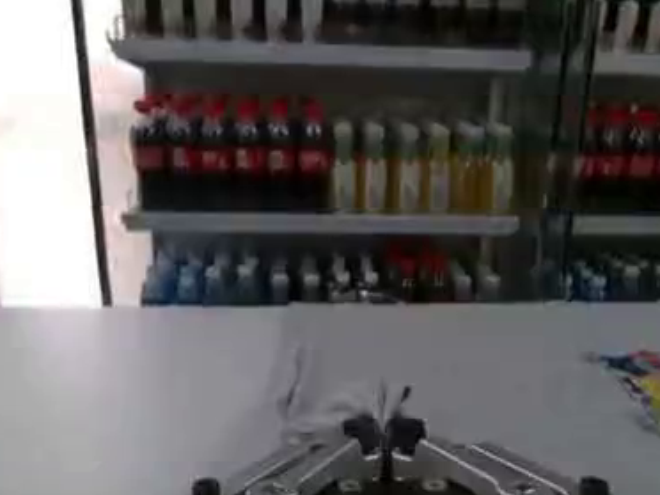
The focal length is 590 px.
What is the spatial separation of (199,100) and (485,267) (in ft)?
2.622

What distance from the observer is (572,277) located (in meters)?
1.466

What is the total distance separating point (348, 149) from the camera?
4.328 ft

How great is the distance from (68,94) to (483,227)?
134.2cm

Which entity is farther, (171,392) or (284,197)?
(284,197)

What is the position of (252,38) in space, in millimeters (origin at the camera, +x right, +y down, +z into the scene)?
(-166, -449, 1295)

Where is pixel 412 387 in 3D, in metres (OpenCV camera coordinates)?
(0.061, 0.104, 0.426)

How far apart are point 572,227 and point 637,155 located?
238 millimetres

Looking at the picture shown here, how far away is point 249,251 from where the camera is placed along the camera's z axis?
151.1 centimetres

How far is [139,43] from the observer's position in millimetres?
1244

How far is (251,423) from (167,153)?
3.356 feet

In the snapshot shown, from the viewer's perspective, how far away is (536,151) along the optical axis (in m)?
1.267

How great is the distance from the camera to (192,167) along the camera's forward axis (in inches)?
51.35

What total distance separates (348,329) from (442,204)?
0.867m

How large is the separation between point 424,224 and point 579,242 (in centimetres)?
52.6

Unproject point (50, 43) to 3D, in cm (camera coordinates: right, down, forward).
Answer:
(-84.3, -61.4, 182.3)

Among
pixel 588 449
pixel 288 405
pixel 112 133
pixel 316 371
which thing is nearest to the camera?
pixel 588 449

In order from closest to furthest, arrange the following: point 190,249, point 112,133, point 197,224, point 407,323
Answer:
point 407,323
point 197,224
point 190,249
point 112,133

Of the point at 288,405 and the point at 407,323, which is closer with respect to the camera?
the point at 288,405

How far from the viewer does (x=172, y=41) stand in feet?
4.062

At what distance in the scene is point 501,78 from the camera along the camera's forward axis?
163.1 centimetres

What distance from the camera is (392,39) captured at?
51.88 inches
